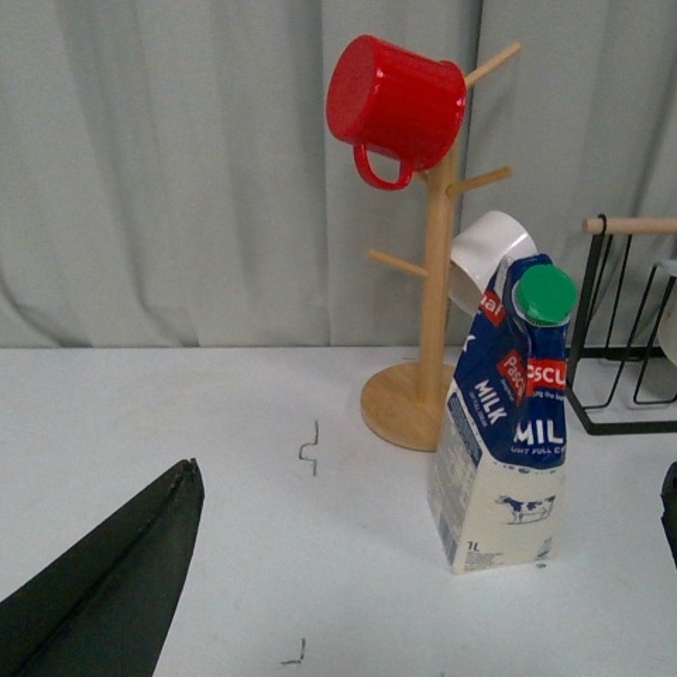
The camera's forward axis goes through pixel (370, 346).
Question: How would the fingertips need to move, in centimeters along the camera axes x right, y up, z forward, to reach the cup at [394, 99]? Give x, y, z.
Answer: (0.5, 17.2, 23.9)

